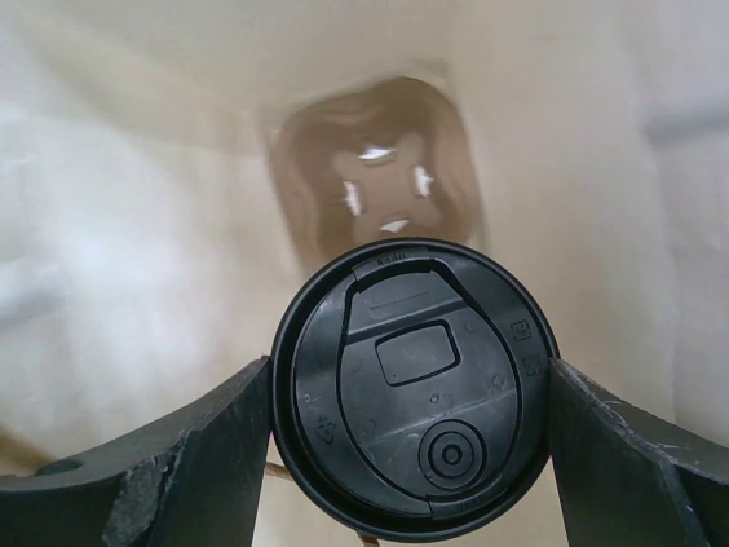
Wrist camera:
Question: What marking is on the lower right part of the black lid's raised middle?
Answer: It has a set of concentric circles.

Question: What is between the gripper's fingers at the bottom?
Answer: It is a cup with a round black plastic lid, seen from above.

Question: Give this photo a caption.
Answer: A robot gripper holds a black-lidded cup above a pale bag with a brown molded holder inside.

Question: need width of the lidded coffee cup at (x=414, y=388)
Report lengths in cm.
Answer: 7.6 centimeters

